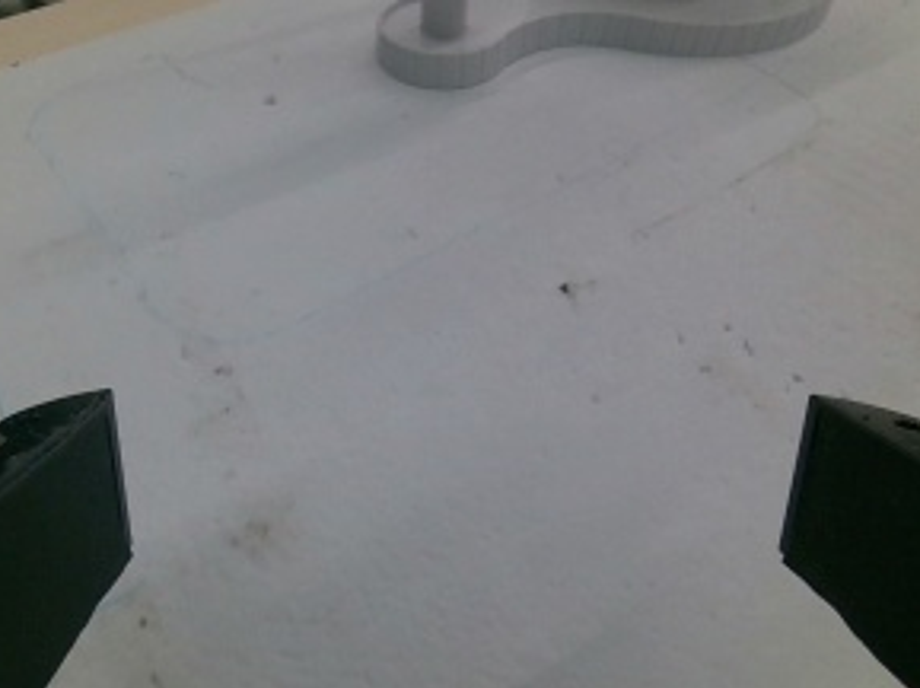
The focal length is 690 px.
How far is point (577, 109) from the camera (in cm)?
29.0
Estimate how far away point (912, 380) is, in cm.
20.7
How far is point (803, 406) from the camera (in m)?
0.20
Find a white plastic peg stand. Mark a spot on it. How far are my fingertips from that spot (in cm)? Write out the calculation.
Where the fingertips would meet: pixel (444, 428), depth: about 11.4 cm
White plastic peg stand: pixel (447, 39), depth: about 29.7 cm
Ahead = object depth - fingertip depth = 29.7 - 11.4 = 18.3 cm
Right of the fingertips: about 1.7 cm
Down from the fingertips: about -15.5 cm
Distance = sqrt(ahead^2 + right^2 + down^2) = sqrt(18.3^2 + 1.7^2 + (-15.5)^2) = 24.0 cm
